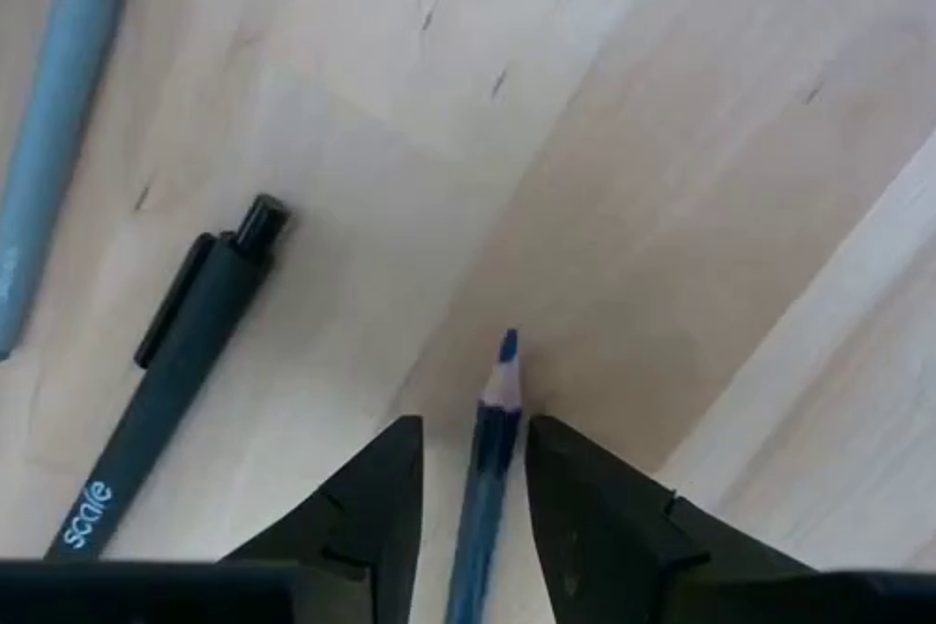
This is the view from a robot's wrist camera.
- How far does the blue pencil at pixel <487, 460> lie from the point of view of this shot?
Options: 108 millimetres | 53 millimetres | 223 millimetres
- 108 millimetres
